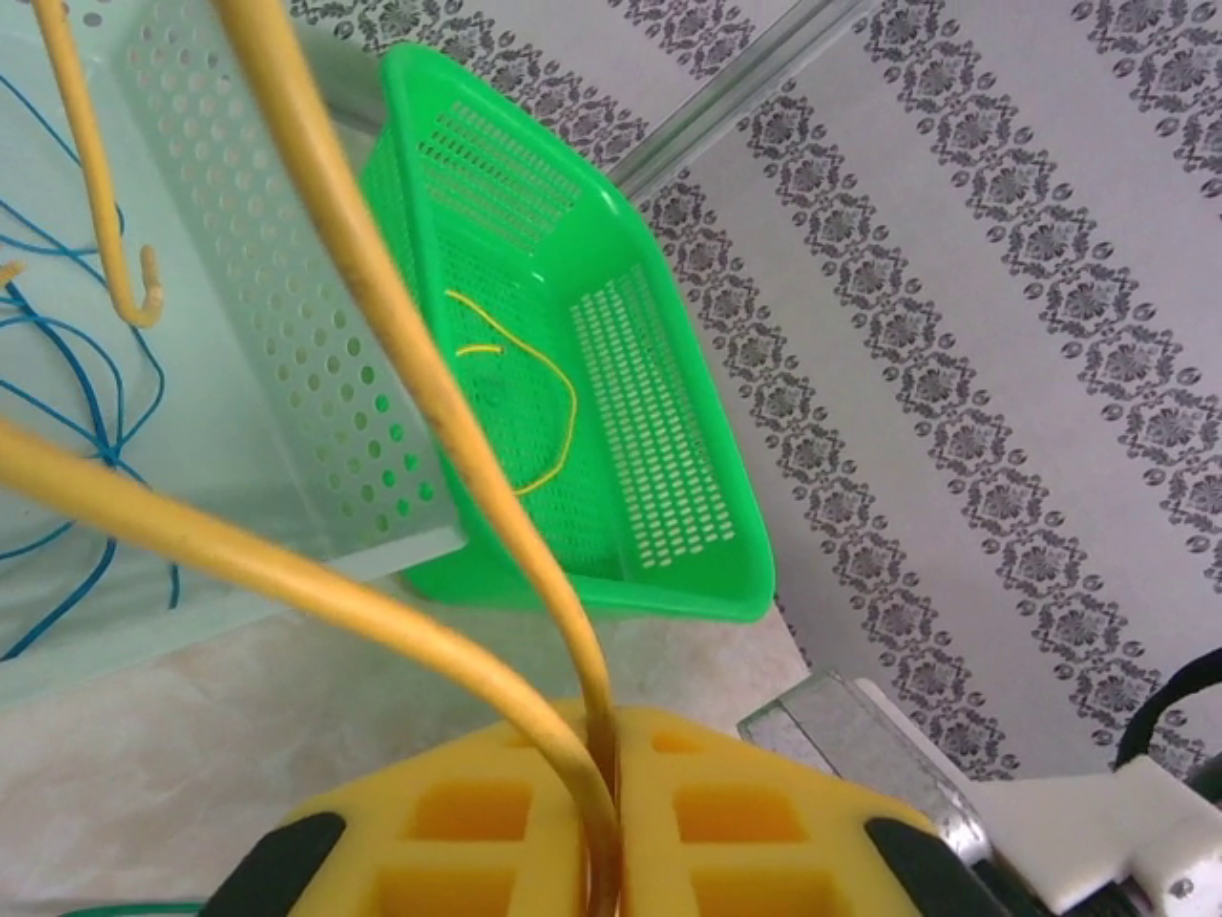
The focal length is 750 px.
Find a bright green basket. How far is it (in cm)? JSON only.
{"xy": [493, 214], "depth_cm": 56.4}
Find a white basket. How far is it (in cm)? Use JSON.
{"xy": [287, 430], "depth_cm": 35.9}
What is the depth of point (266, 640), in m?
0.310
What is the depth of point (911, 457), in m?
0.696
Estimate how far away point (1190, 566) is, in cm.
58.5
